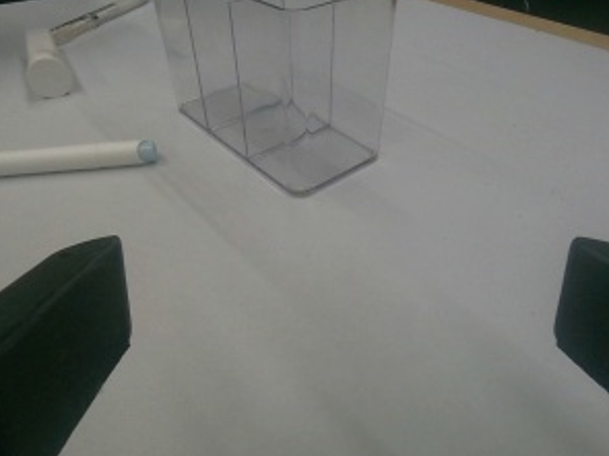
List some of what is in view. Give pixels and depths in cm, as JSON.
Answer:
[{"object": "cylinder", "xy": [48, 69], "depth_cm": 29.1}, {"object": "container", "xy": [290, 69], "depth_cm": 17.4}]

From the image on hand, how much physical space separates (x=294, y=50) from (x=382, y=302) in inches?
4.01

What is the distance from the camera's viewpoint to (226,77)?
0.21m

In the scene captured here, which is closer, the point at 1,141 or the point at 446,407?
the point at 446,407

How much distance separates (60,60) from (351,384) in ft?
0.93

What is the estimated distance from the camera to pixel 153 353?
155mm

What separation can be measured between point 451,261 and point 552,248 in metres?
0.05

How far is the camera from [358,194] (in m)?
0.22

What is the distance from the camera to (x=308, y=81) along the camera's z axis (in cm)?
18.3

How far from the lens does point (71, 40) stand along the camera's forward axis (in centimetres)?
38.3

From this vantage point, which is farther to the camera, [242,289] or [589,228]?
[589,228]

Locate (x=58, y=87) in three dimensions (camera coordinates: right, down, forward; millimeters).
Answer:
(-168, -96, 299)

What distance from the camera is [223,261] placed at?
188 mm

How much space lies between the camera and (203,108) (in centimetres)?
25.2

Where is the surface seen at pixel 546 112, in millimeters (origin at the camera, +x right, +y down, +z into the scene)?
(152, -73, 284)

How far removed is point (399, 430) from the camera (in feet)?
0.45

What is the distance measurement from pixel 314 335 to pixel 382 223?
0.224 ft

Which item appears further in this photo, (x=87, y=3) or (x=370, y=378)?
(x=87, y=3)
